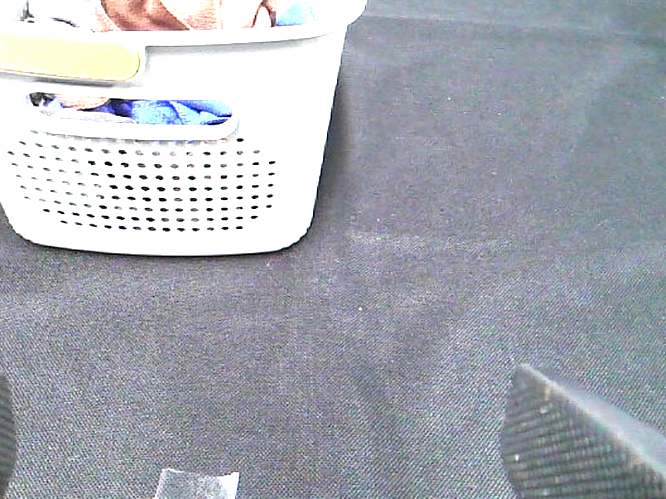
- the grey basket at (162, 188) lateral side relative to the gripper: Left
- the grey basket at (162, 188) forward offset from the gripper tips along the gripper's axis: 29.8 cm
